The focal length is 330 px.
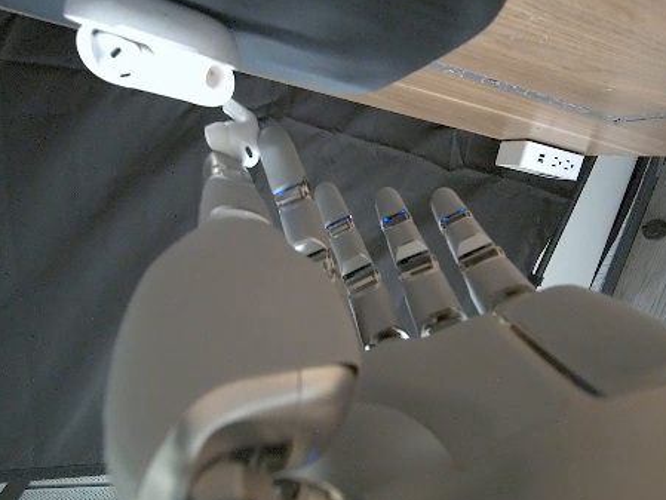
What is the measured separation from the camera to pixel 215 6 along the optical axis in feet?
0.395

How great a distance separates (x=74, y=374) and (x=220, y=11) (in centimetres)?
69.4

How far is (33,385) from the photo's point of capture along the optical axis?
57.0 cm

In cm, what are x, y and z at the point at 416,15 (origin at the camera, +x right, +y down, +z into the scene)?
(2.5, -6.6, 10.4)

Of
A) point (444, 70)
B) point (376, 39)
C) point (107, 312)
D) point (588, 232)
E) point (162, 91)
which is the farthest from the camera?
point (588, 232)

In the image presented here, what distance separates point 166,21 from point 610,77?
1.224 feet

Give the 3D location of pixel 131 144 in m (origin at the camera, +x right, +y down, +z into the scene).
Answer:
(-0.322, -0.154, 0.522)

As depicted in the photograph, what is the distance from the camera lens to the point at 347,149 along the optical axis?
2.092 feet

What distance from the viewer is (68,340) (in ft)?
1.858

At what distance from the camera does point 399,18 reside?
10.7 cm

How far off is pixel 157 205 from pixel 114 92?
0.165m

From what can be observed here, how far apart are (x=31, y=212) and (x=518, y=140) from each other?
0.850 meters

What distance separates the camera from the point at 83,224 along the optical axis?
20.82 inches

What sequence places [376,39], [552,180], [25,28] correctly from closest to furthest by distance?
[376,39] < [25,28] < [552,180]

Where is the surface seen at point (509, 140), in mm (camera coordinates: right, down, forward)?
(348, -199, 671)

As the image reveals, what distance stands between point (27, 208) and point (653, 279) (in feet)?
7.170

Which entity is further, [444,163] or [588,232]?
[588,232]

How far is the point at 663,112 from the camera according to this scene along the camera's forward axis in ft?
1.213

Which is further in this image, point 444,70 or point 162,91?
point 444,70

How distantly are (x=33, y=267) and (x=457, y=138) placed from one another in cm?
80.6

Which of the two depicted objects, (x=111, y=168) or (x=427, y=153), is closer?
(x=111, y=168)

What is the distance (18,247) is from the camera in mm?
512

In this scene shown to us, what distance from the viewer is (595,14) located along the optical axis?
0.223 meters
